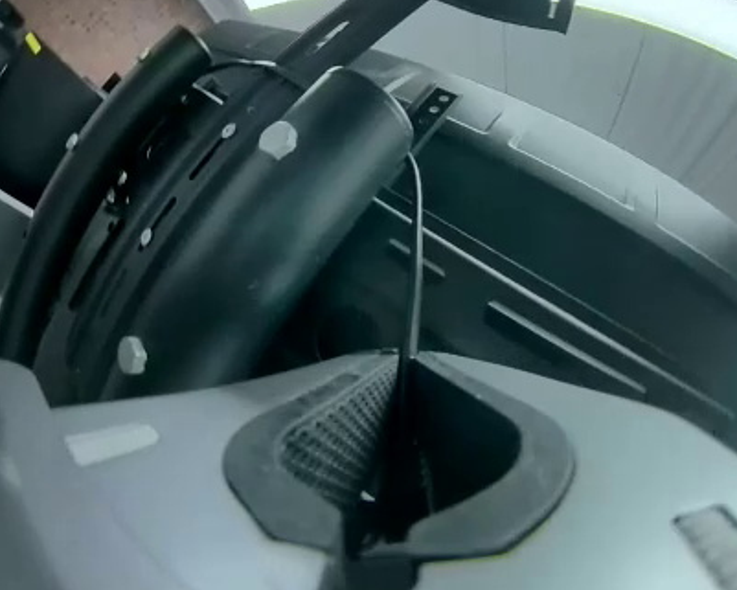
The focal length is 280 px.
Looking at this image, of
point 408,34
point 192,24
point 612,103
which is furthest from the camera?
point 192,24

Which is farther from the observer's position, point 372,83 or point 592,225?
point 592,225

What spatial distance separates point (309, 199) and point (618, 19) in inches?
43.69

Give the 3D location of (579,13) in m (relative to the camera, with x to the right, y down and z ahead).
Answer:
(0.902, -1.167, 0.563)

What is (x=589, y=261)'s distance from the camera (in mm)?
162

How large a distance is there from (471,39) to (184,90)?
1.721 meters

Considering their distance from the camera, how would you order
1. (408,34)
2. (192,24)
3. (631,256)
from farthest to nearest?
(192,24) > (408,34) > (631,256)

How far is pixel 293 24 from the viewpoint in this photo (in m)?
1.837

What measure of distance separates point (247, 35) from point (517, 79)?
157.3 centimetres

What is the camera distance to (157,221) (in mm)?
159

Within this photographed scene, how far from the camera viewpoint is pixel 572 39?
2.302ft

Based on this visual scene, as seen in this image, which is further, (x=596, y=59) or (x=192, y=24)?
(x=192, y=24)

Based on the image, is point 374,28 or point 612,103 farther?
point 612,103

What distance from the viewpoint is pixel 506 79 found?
1.189 m

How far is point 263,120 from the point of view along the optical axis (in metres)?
0.145

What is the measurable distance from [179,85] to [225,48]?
12.90 inches

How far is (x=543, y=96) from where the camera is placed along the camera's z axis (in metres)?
1.129

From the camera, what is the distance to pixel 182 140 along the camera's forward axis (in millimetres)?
174

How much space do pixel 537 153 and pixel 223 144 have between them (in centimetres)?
25.6

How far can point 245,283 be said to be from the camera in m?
0.092

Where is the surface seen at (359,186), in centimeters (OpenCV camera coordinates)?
(-0.4, -3.8, 9.3)

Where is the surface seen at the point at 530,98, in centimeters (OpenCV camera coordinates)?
(97.7, -115.8, 120.0)

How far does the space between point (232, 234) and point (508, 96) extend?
31.9cm
